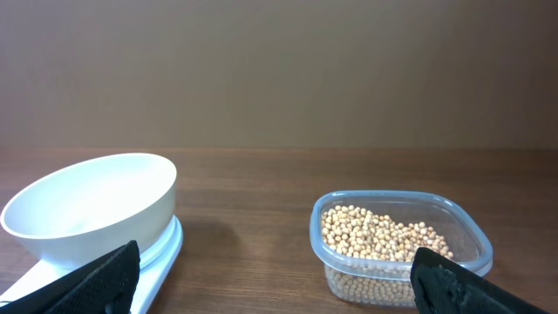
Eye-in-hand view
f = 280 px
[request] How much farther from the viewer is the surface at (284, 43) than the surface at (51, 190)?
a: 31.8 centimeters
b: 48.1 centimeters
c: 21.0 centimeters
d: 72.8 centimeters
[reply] c: 21.0 centimeters
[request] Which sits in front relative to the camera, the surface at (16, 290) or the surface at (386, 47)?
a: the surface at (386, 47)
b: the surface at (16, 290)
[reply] b: the surface at (16, 290)
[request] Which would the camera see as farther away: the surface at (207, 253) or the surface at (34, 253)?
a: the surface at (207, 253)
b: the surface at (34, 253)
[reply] a: the surface at (207, 253)
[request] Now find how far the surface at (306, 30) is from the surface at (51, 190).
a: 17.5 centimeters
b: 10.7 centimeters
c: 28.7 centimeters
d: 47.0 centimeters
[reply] d: 47.0 centimeters
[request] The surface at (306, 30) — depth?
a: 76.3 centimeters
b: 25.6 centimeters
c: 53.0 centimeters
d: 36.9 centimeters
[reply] c: 53.0 centimeters
